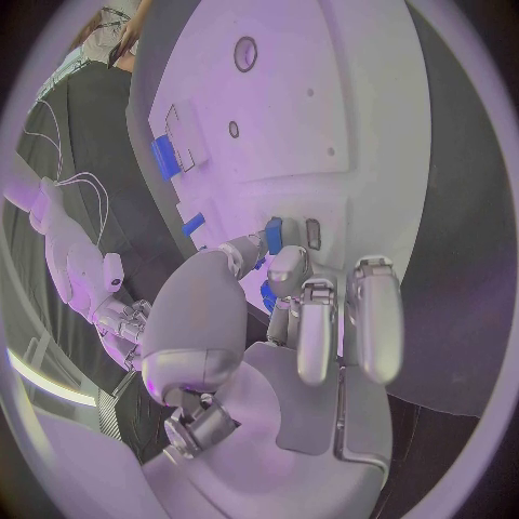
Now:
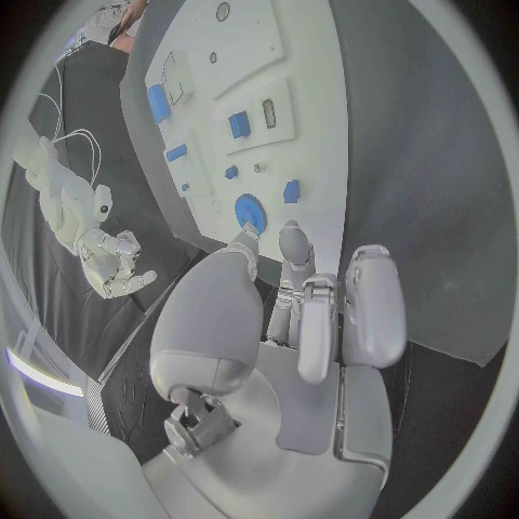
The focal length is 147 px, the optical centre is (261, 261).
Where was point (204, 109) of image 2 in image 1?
[225, 187]
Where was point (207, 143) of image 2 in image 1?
[229, 222]
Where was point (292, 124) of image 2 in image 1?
[344, 259]
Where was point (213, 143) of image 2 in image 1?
[238, 227]
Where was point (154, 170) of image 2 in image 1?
[167, 210]
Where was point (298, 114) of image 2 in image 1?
[353, 246]
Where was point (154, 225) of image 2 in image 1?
[168, 249]
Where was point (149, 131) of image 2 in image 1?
[160, 174]
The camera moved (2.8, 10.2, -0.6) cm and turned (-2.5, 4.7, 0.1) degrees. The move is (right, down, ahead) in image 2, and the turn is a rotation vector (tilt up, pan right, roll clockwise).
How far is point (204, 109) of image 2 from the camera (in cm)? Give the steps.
In image 1: (225, 187)
Lens distortion: too large to triangulate
Estimated depth ≈ 16.5 cm
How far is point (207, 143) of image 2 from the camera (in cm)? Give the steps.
In image 1: (229, 222)
Lens distortion: too large to triangulate
Estimated depth ≈ 20.2 cm
